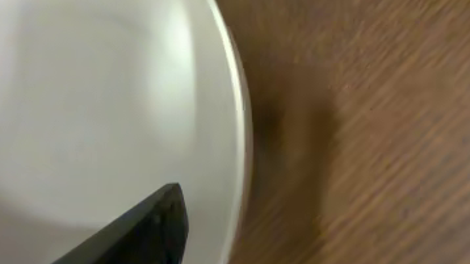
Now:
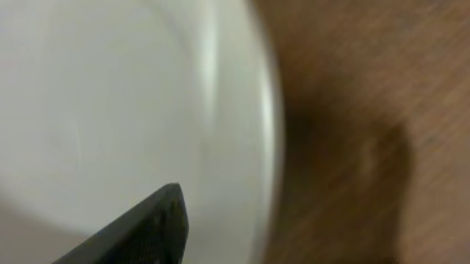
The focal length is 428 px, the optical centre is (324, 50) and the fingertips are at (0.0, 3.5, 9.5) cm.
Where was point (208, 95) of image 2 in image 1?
[186, 93]
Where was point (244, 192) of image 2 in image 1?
[220, 183]
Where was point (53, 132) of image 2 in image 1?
[47, 139]
